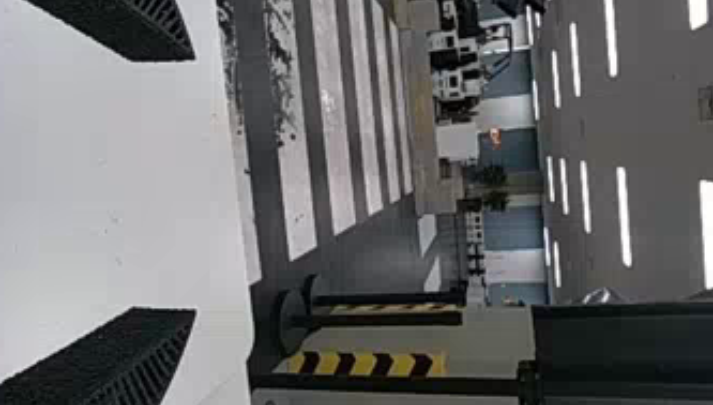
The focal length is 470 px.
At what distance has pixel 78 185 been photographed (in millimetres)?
385

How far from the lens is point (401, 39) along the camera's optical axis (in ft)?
20.982

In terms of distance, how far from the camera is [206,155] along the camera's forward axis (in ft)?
1.834

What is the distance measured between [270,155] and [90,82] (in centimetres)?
200.5

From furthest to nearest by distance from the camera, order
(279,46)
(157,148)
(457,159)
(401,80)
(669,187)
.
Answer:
(457,159), (401,80), (669,187), (279,46), (157,148)

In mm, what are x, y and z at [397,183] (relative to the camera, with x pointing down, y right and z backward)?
(-230, 476, -5439)

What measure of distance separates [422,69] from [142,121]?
745.0cm

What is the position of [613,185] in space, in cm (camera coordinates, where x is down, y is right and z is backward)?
(-23.5, 349.4, -624.4)

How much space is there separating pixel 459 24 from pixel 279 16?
7627 millimetres

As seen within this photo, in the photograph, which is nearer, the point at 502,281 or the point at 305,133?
the point at 305,133

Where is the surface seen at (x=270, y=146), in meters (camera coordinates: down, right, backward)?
(-0.289, -0.441, -2.397)

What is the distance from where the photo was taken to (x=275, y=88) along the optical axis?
8.178 ft

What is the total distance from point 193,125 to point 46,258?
231 millimetres

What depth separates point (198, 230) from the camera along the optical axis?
1.758 ft

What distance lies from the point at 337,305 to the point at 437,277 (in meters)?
5.950

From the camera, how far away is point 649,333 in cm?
134.6

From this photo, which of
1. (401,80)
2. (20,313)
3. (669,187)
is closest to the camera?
(20,313)

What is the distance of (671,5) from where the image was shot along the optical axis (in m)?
3.860

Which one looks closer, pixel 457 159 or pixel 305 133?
pixel 305 133

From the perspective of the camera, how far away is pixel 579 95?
7.878 m

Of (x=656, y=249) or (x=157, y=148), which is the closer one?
(x=157, y=148)

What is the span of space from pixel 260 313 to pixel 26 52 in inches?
77.04

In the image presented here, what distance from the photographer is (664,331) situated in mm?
1338
